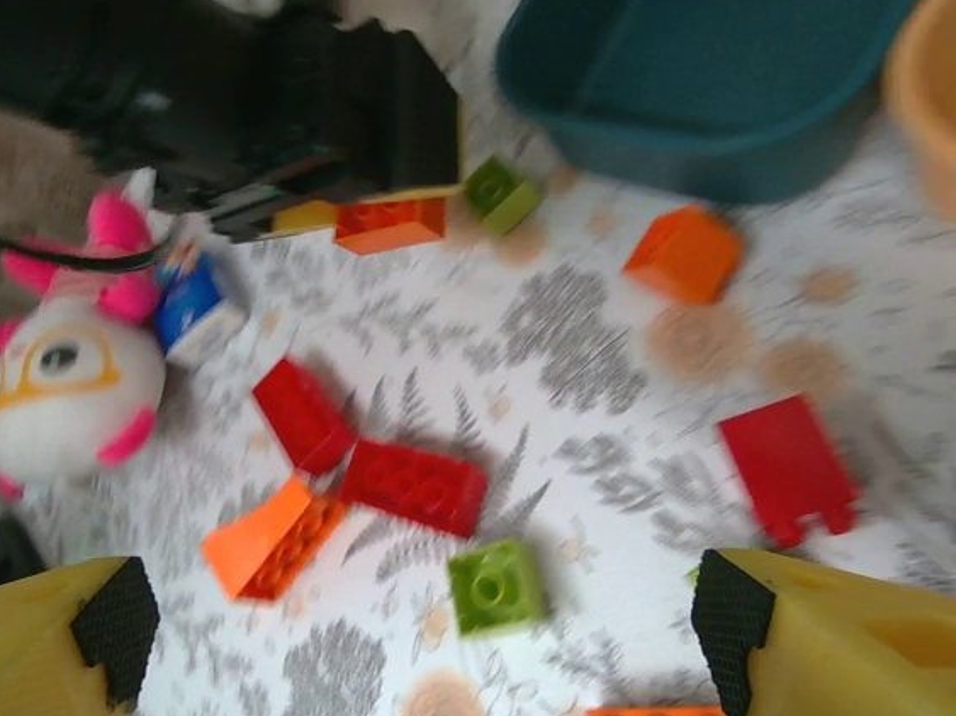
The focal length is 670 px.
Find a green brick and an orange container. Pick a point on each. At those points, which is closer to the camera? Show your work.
Green brick: at (498, 594), depth ≈ 26.5 cm
Orange container: at (919, 77), depth ≈ 21.6 cm
Depths: 21.6 < 26.5
Closer: orange container
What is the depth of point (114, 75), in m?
0.173
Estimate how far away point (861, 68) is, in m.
0.224
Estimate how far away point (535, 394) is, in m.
0.310
